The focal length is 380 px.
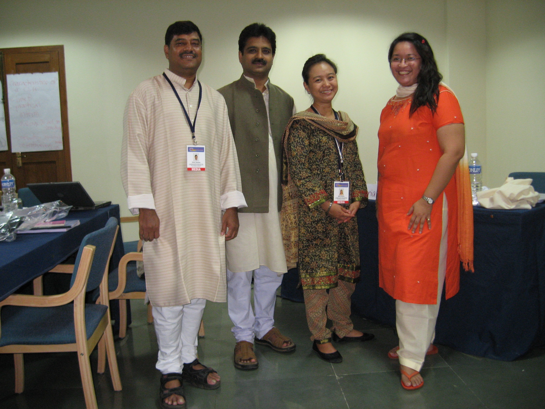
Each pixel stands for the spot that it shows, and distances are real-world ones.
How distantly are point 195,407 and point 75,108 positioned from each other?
3965mm

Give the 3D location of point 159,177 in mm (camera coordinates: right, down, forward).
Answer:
(-499, -117, 1674)

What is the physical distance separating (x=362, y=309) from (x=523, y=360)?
36.4 inches

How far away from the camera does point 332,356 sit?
79.4 inches

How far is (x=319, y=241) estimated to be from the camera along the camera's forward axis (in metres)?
1.98

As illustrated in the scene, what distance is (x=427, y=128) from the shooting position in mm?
1695

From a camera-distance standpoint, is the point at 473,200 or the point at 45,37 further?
the point at 45,37

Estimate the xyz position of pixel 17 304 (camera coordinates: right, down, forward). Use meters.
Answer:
(-0.95, 0.37, 1.42)

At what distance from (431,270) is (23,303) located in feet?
5.54

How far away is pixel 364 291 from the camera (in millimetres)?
2531

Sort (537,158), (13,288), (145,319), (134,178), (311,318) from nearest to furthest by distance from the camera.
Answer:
(13,288) → (134,178) → (311,318) → (145,319) → (537,158)

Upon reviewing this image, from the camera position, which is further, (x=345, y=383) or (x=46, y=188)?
(x=46, y=188)

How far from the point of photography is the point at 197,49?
1747 mm

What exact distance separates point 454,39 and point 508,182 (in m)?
3.21

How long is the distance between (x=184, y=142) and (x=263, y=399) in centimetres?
121

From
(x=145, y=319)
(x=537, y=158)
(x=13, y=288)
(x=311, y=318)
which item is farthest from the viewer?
(x=537, y=158)

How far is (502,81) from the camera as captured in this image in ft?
14.2

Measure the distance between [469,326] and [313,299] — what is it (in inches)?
32.8

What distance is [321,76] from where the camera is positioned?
196 centimetres

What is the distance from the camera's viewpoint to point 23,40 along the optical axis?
4383mm

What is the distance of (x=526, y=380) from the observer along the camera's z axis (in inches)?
69.5

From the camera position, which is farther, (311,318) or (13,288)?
(311,318)

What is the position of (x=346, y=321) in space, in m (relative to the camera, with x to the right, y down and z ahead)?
(0.44, 0.69, 2.24)
